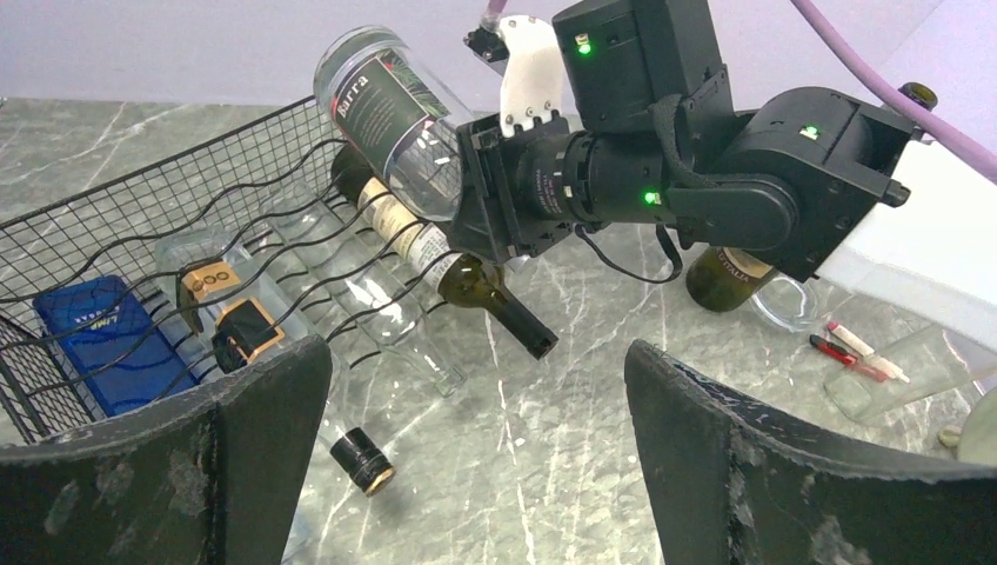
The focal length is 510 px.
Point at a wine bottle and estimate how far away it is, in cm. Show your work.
Pixel: (724, 277)
Edge pixels: (703, 253), (748, 298)
Span in the image = √((748 − 703)² + (298 − 253)²) = 64 px
True span ≈ 7.0 cm
Depth = focal length × true span / span in the image = 510 × 7.0 / 64 = 55.8 cm
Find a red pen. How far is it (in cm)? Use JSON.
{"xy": [832, 350], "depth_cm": 60.0}
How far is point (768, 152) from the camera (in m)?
0.216
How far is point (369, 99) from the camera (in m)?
0.398
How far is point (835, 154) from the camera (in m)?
0.211
